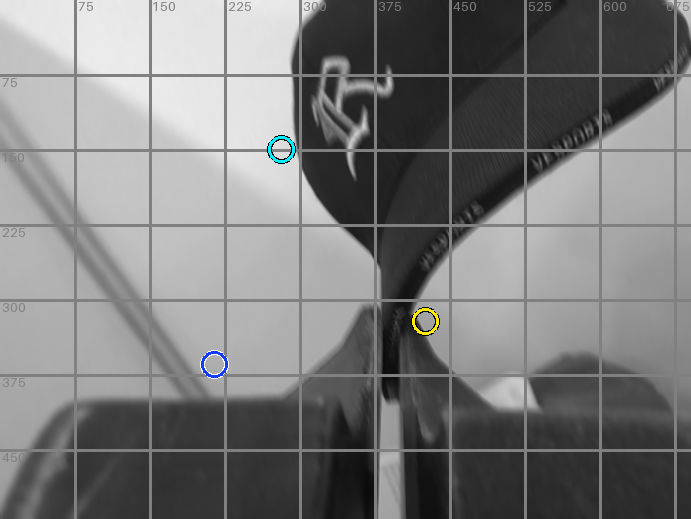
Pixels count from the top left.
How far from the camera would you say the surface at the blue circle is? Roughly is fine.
764 mm.
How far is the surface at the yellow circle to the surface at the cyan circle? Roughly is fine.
306 mm.
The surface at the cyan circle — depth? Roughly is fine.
597 mm.
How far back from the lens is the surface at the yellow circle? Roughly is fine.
662 mm.
